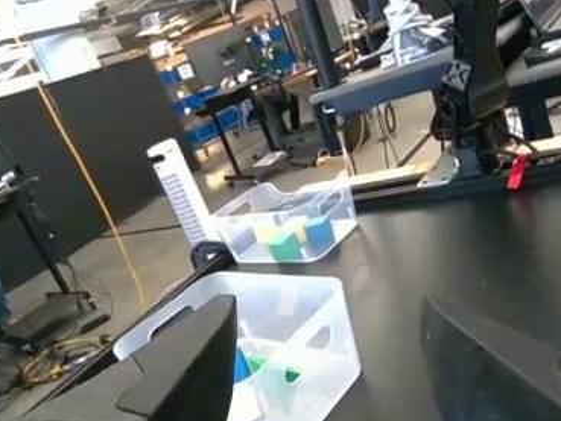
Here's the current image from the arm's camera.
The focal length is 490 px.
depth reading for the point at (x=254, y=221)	71 cm
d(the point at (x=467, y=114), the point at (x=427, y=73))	45 cm
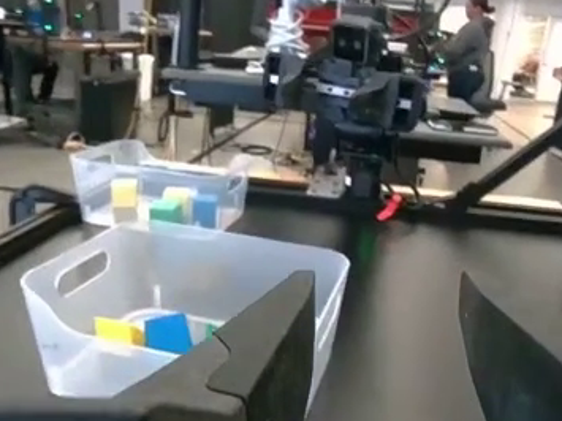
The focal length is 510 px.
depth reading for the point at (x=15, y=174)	341 cm
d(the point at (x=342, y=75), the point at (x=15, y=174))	332 cm
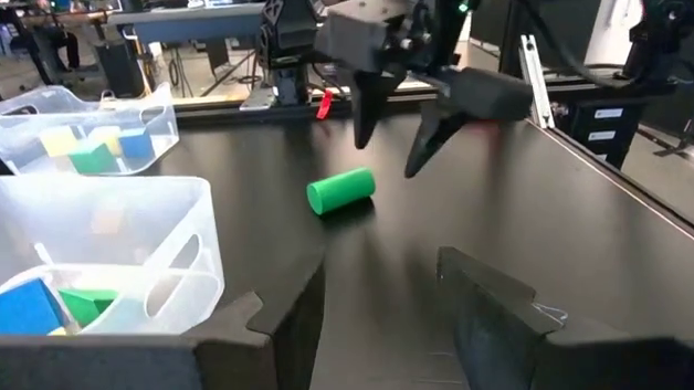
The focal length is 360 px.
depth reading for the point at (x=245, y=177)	42 cm
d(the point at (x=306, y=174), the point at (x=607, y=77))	57 cm
